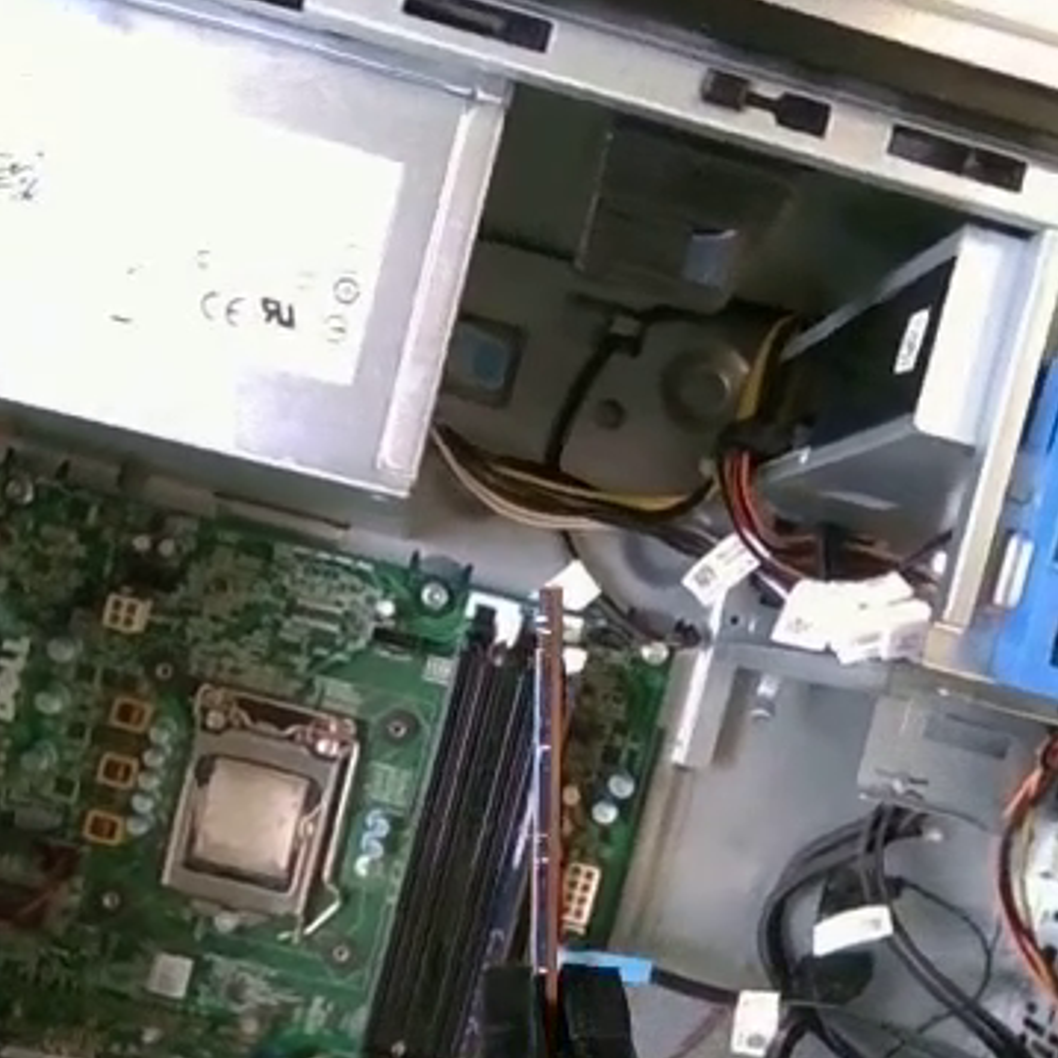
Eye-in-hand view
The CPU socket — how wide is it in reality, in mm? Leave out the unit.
50
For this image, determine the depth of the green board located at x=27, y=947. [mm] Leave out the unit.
371
